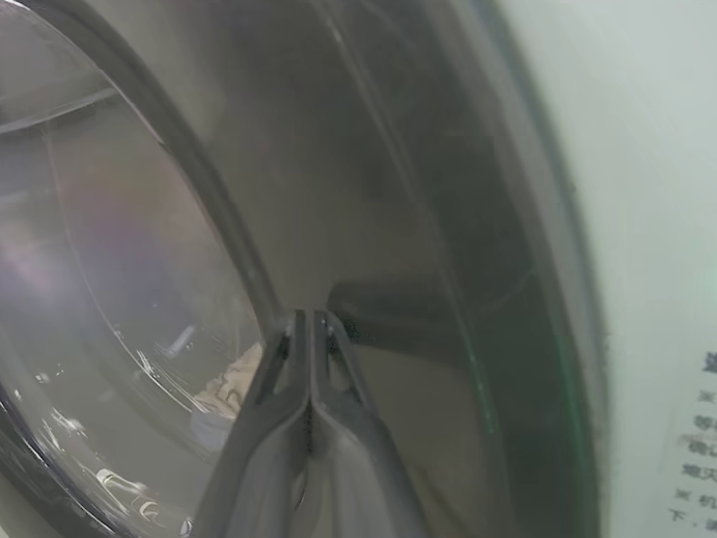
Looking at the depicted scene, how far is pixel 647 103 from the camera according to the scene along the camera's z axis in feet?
0.320

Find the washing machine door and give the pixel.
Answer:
(296,109)

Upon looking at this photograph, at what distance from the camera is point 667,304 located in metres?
0.109

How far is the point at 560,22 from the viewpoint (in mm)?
99

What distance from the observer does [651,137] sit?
0.099 meters

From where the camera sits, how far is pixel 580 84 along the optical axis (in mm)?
101
